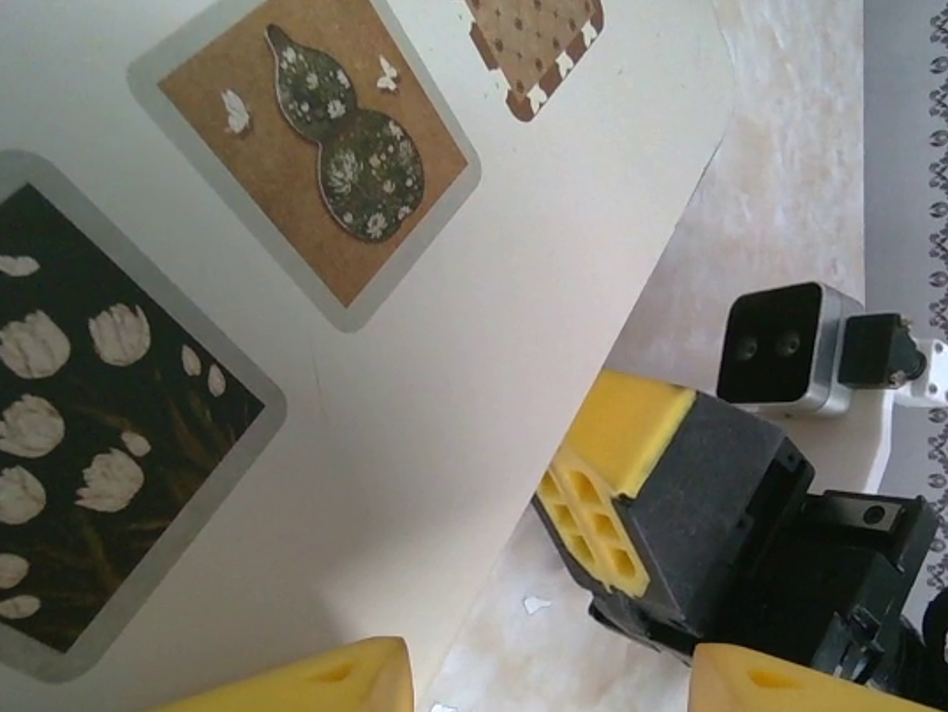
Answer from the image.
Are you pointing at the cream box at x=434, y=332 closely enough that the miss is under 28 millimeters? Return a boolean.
False

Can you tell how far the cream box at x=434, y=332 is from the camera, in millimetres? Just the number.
106

